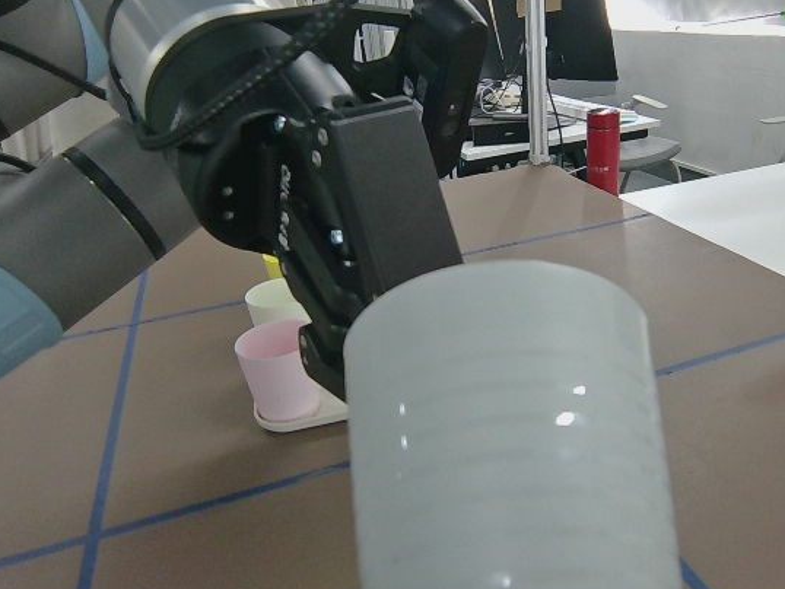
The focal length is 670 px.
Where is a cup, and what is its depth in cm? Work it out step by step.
Pixel: (286, 395)
Opposite edges: (264, 323), (290, 420)
Size in the image = √((290 − 264)² + (420 − 323)²) = 100 px
Physical size ≈ 9.8 cm
Distance from the camera = focal length × physical size ÷ size in the image = 670 × 9.8 ÷ 100 = 65.7 cm
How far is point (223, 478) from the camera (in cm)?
59.3
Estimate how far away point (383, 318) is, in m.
0.16
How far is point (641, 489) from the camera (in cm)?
14.5
